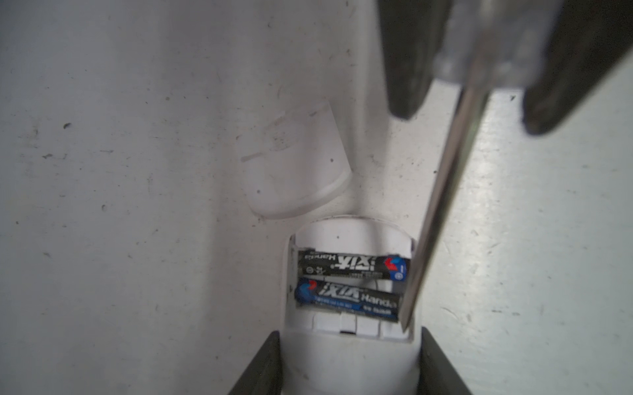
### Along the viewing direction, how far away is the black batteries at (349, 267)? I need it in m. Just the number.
0.081

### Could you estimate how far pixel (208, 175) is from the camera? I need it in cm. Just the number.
11.4

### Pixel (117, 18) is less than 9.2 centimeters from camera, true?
Nope.

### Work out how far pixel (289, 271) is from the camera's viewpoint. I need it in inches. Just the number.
3.3

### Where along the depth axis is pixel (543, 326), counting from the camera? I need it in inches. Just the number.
3.6

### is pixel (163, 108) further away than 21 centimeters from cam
Nope.

